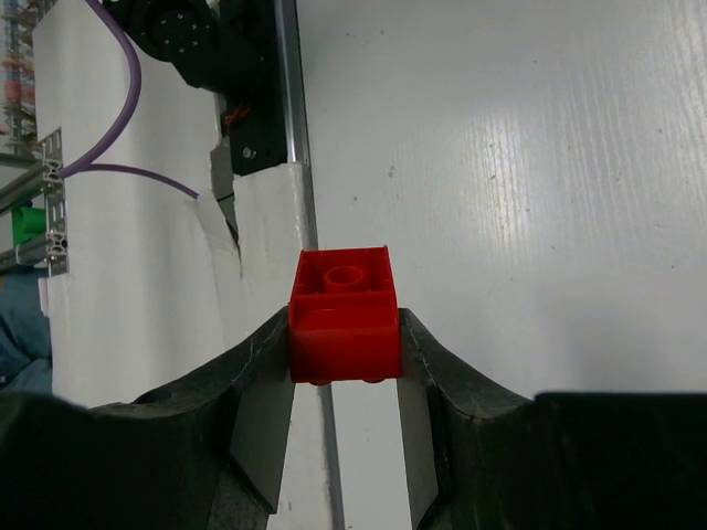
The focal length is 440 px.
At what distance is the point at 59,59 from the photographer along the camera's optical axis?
0.716 m

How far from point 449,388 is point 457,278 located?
0.798 feet

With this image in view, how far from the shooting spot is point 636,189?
25.3cm

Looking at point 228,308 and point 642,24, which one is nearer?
point 642,24

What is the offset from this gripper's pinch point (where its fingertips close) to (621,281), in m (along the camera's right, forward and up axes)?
(0.160, 0.108, 0.008)

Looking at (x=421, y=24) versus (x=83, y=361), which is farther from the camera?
(x=83, y=361)

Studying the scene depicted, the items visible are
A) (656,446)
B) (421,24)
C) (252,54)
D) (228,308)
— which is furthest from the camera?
(228,308)

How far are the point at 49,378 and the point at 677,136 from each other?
990 millimetres

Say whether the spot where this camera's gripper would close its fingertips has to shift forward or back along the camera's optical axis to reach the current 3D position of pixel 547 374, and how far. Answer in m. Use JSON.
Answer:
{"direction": "forward", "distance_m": 0.132}

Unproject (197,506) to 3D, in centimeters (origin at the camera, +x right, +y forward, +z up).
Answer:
(-2.5, 6.6, -3.7)

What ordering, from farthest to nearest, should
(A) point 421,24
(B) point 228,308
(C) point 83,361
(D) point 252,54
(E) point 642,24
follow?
(C) point 83,361 → (B) point 228,308 → (D) point 252,54 → (A) point 421,24 → (E) point 642,24

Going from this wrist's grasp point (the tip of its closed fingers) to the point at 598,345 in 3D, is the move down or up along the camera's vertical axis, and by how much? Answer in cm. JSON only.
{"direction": "down", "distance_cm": 3.2}

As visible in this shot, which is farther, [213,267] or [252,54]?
[213,267]

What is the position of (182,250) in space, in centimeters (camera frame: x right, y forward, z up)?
(-21.8, 52.8, 1.6)

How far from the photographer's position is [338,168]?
0.382 m

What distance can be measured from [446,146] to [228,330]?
0.303 m

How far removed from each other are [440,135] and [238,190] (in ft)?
0.731

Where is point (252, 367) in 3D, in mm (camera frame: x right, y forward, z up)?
(-23, 93, -22)

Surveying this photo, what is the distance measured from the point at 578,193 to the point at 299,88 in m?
0.268

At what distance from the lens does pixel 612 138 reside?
0.261 meters

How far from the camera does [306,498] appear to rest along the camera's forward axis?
0.394 meters

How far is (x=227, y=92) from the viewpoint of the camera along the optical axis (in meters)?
0.404

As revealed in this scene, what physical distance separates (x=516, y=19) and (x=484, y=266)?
0.560 ft

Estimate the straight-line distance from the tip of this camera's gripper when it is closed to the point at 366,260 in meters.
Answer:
0.024

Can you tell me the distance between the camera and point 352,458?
370 mm

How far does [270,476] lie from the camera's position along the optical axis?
0.102 m

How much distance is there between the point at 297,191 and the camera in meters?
0.403
